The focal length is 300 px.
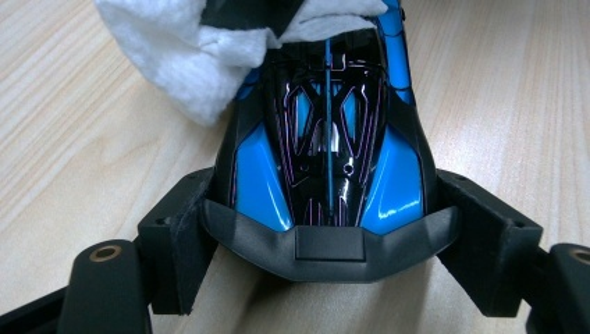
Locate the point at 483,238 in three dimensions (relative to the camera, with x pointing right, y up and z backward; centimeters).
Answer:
(4.2, -1.6, -6.7)

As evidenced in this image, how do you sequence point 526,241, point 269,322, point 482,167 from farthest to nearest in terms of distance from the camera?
point 482,167, point 269,322, point 526,241

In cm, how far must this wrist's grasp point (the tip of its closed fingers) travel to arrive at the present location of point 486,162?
6.7

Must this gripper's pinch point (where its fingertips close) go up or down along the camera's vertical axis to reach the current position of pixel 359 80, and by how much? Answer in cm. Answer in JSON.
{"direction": "up", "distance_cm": 3.2}

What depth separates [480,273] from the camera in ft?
0.23

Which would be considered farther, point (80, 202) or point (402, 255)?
point (80, 202)

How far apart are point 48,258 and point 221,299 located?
6.3cm

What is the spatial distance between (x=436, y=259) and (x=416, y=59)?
3.54 inches

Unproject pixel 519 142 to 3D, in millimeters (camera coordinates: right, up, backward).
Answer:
(91, 10, -122)

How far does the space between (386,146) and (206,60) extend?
55 mm

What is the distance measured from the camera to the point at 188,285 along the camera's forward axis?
0.225ft

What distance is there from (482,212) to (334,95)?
0.05m

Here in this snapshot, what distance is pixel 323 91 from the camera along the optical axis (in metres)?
0.08

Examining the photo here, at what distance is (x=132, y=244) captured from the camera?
0.201 feet

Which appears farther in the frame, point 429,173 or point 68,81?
point 68,81

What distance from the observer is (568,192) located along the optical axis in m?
0.11

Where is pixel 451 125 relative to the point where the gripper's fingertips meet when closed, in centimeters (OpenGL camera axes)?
(5.5, 2.5, -1.2)

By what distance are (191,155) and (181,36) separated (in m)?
0.05

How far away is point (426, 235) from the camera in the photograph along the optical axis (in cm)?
6.9

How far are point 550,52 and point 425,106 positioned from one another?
0.07m

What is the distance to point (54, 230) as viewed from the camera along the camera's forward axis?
108mm

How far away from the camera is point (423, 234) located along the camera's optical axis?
0.228 ft

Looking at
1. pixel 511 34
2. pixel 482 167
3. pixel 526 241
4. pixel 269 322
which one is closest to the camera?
pixel 526 241

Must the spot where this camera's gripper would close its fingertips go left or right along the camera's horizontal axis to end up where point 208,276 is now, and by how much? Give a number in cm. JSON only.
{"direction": "left", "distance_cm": 3.9}

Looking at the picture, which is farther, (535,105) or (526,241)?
(535,105)

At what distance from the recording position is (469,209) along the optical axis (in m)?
0.07

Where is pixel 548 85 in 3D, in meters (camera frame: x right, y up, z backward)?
(0.113, 0.036, -0.133)
